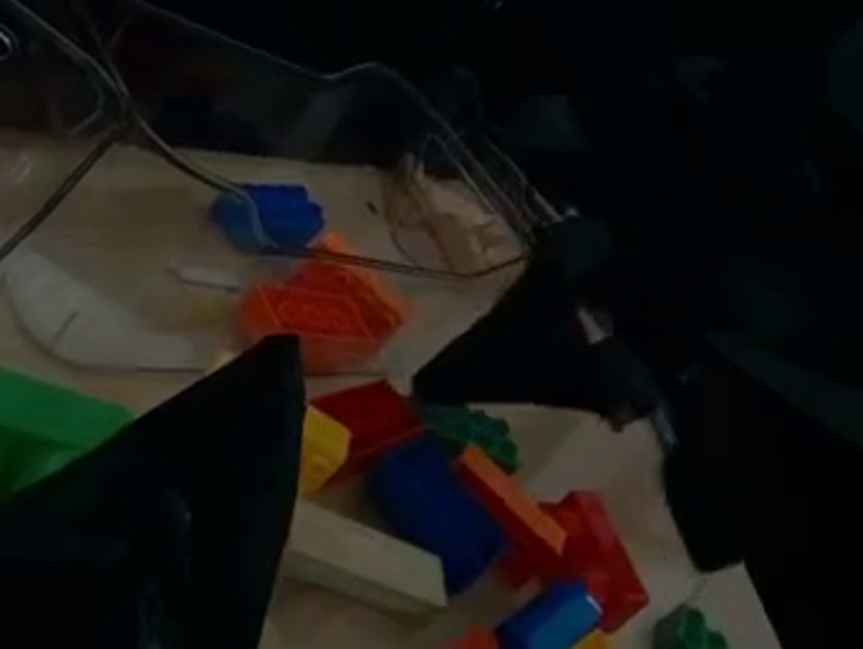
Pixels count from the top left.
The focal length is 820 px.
Tell me if the blue block at (427, 503) is wider than 0.014 m. Answer yes or no.

Yes

I need the length of the blue block at (427, 503).

Approx. 0.066 m

Give the depth of the blue block at (427, 503) relative to the camera.

Approx. 0.363 m

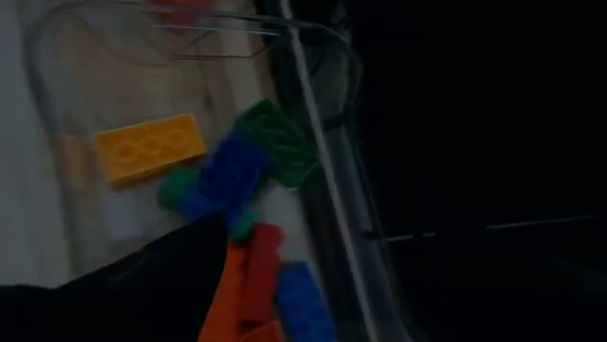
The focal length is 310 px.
Tell me if the orange brick at (139, 148) is wider than 0.02 m. Answer yes or no.

Yes

Give the depth of the orange brick at (139, 148) relative to the camera.

Approx. 0.196 m

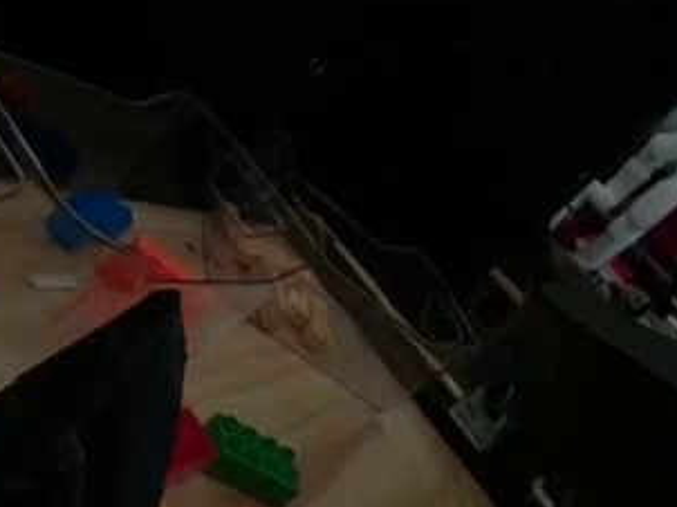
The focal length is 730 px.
Tell me if the green block at (254, 465) is wider than 0.02 m. Answer yes or no.

Yes

Give the depth of the green block at (254, 465) relative to the camera.

Approx. 0.425 m

